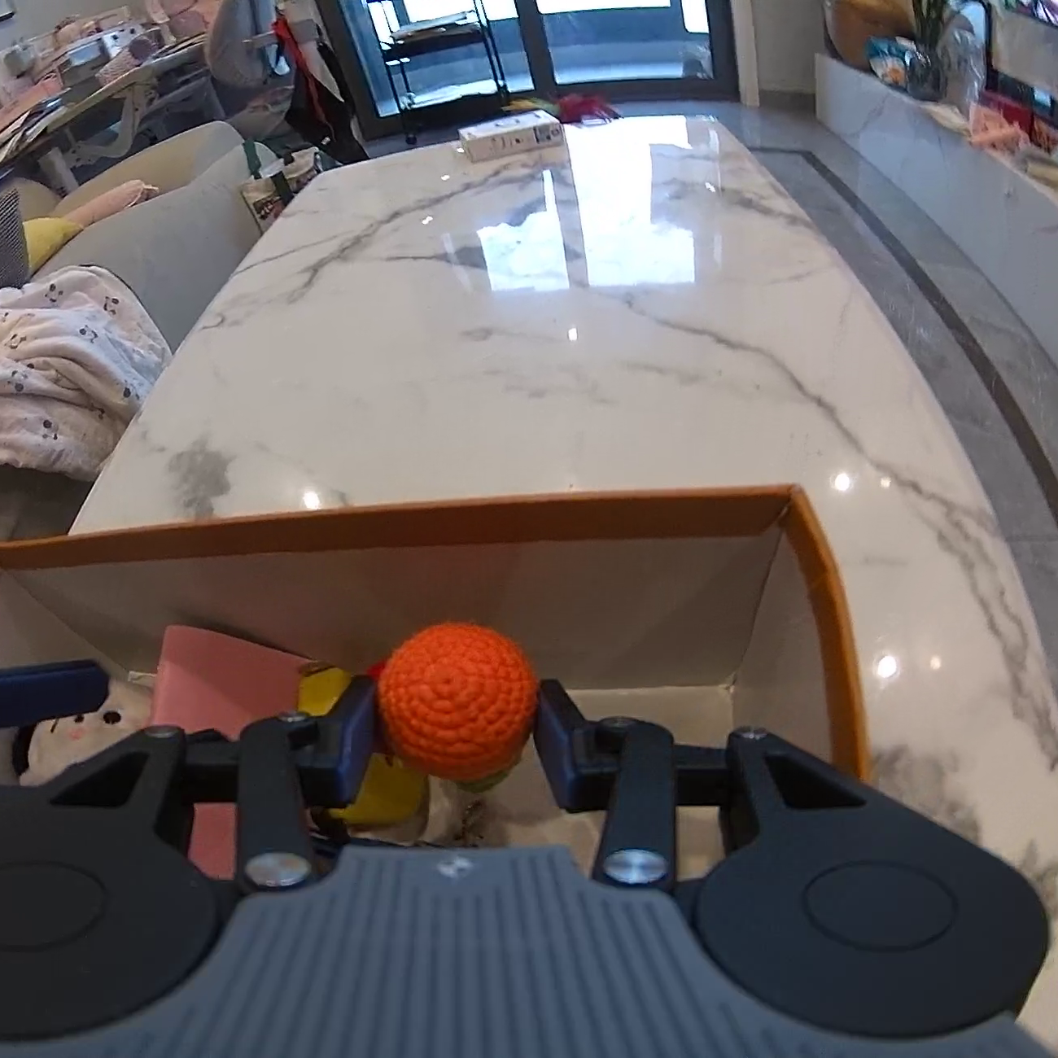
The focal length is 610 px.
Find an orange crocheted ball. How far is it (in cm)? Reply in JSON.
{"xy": [456, 688], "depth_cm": 12.3}
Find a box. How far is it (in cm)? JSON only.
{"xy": [687, 611], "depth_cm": 17.1}
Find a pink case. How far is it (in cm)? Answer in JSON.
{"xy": [216, 681], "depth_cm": 19.7}
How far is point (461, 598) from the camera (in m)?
0.179
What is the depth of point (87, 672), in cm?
17.2
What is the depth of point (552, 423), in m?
0.320
